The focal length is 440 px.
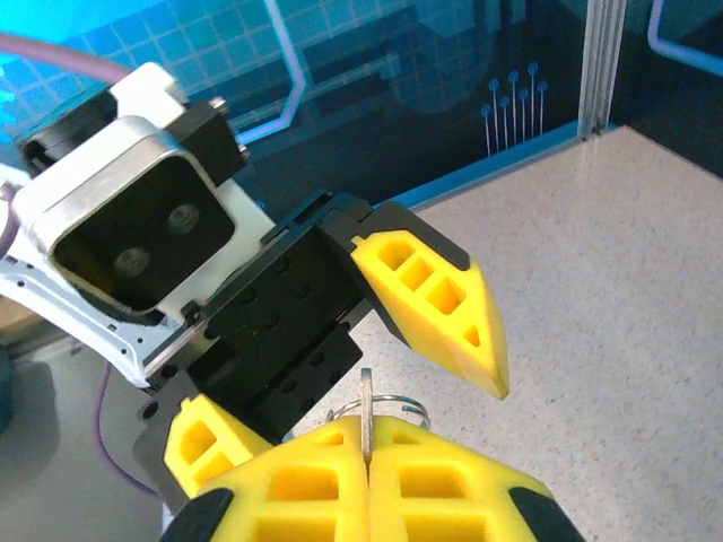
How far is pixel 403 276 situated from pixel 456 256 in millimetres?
18

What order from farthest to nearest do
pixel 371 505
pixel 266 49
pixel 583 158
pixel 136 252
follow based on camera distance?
pixel 583 158, pixel 266 49, pixel 136 252, pixel 371 505

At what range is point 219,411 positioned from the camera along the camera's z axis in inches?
5.19

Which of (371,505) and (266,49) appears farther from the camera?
(266,49)

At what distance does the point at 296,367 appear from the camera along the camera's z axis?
0.582 feet

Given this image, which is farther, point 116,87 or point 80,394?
point 80,394

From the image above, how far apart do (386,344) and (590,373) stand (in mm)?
250

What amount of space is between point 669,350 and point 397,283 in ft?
1.637

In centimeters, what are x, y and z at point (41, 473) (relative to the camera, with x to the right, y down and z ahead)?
(-44.4, 27.4, 60.4)

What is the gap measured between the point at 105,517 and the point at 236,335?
0.543 meters

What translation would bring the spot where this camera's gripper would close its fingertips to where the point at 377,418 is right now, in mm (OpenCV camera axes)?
(2, -6, -5)

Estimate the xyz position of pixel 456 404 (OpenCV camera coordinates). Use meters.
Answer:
(0.111, 0.153, 0.521)

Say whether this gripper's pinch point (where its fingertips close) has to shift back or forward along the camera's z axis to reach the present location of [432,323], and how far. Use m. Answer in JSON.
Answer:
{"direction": "forward", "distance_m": 0.039}

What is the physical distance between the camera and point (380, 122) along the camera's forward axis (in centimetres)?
73.0

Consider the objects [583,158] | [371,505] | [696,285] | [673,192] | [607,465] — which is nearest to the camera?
[371,505]

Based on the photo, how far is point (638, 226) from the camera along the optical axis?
62.7 cm

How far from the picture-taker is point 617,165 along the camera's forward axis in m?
0.723

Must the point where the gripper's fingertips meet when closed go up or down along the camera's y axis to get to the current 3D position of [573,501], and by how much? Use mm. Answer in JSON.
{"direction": "down", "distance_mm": 185}

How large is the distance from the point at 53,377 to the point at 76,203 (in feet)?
2.584

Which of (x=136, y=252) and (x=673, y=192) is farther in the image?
(x=673, y=192)

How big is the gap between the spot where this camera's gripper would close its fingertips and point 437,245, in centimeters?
7.2

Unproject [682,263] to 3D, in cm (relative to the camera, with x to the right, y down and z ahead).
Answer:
(41.6, -1.5, 56.9)

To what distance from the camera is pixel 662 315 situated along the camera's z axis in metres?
0.529

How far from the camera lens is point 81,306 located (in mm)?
422

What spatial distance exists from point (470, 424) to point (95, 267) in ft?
1.529

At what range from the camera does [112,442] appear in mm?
615

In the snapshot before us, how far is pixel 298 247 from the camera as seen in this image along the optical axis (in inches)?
6.37
